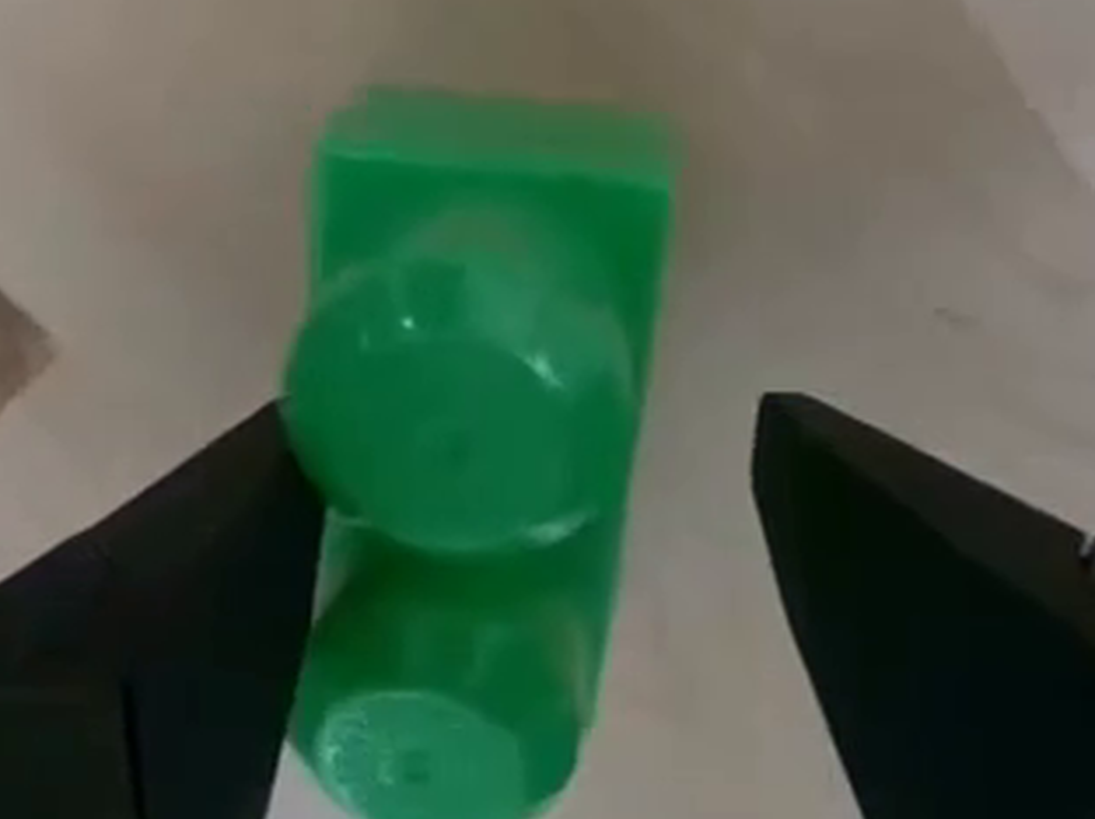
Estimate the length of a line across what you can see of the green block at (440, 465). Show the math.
Physical span ≈ 2.7 cm
Endpoints: (292, 446), (629, 491)
Span in the image = √((629 − 292)² + (491 − 446)²) = 340 px
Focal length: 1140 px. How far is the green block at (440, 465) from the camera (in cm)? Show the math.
Depth = focal length × physical span ÷ span in the image = 1140 × 2.7 ÷ 340 = 9.1 cm
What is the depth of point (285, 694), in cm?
9.0
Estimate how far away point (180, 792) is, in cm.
6.6
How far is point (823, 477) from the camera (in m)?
0.090
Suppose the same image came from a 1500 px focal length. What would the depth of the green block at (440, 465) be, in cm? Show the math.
Depth = focal length × physical span ÷ span in the image = 1500 × 2.7 ÷ 340 = 11.9 cm
